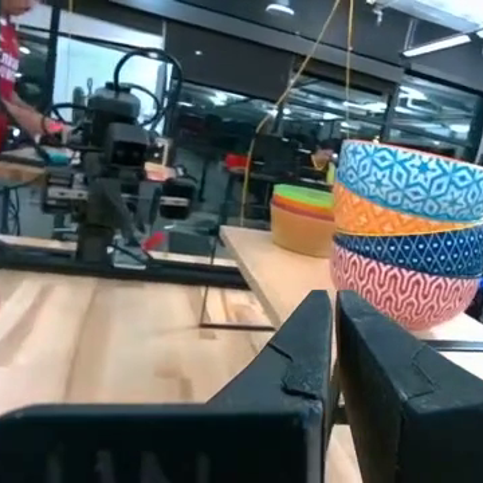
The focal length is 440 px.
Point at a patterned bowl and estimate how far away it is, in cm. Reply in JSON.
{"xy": [419, 183], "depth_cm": 28.0}
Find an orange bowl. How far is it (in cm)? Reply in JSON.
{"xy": [362, 219], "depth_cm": 30.1}
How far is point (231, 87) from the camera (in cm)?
463.3
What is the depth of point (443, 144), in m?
5.297
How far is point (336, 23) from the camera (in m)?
4.764
